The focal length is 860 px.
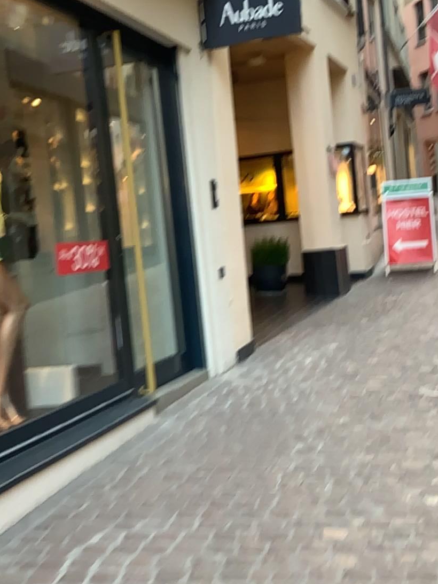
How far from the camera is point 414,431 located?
4303 millimetres

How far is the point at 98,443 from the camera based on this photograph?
4.44m

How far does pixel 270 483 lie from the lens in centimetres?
375

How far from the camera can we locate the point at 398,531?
10.3 feet

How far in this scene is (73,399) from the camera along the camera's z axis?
470cm

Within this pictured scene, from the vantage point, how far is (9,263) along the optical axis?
4.56 meters

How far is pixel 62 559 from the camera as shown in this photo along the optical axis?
312cm

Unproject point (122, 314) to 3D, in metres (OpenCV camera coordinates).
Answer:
(-0.56, 0.13, 4.97)

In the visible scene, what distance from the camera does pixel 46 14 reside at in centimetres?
455

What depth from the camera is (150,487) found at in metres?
3.80

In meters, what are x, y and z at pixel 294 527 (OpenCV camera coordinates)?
(0.29, 0.89, 3.26)
